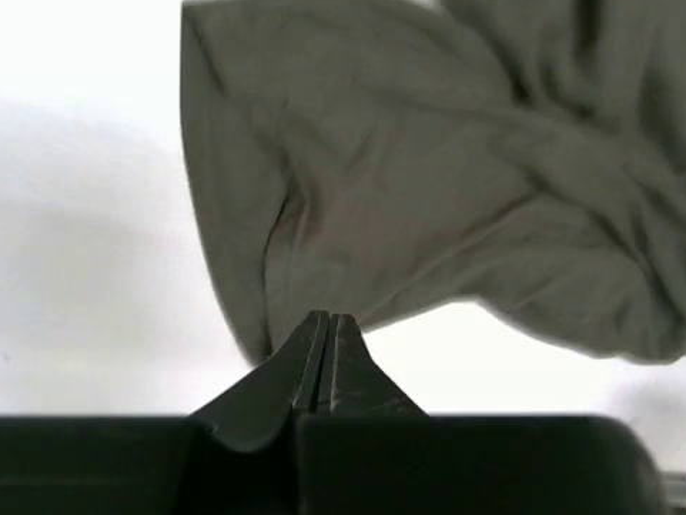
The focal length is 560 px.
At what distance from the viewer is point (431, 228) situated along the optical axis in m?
0.378

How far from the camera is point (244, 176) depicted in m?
0.324

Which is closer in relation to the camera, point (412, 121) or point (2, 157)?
point (2, 157)

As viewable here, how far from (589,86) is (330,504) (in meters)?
0.373

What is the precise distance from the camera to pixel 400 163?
0.350 metres

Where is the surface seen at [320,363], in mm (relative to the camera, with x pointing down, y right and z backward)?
(20, -4, -104)

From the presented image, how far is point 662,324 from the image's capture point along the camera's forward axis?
46.1 centimetres

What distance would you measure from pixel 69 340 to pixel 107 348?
0.022m

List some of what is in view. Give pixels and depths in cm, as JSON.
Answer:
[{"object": "shorts", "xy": [475, 186], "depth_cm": 37.1}]

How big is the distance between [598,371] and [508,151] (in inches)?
10.08

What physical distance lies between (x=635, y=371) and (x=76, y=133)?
19.94 inches

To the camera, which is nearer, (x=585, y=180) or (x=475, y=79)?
(x=475, y=79)

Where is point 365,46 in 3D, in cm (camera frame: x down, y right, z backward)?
(-11.8, 1.3, -31.3)

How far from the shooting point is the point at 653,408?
0.560 meters

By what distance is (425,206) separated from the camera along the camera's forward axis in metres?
0.369

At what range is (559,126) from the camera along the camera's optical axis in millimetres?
359

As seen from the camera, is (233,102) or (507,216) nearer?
(233,102)

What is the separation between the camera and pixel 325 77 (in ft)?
1.030
